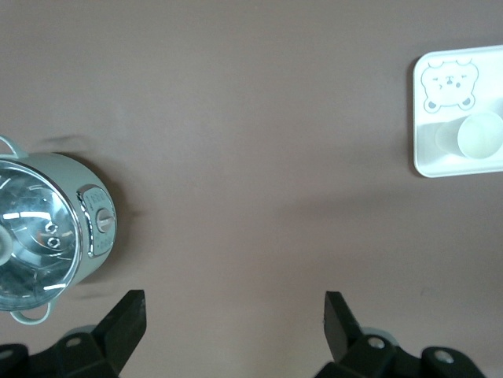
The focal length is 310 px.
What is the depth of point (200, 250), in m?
0.605
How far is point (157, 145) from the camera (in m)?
0.573
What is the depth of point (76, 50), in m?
0.548
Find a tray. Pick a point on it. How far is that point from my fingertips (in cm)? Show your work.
Where the fingertips would meet: at (234, 307), depth ≈ 16.4 cm
Tray: at (428, 161), depth ≈ 56.8 cm
Ahead = object depth - fingertip depth = 56.8 - 16.4 = 40.4 cm
Right of the fingertips ≈ 33.8 cm
Down from the fingertips ≈ -12.0 cm
Total distance = √(ahead² + right² + down²) = √(40.4² + 33.8² + (-12.0)²) = 54.0 cm
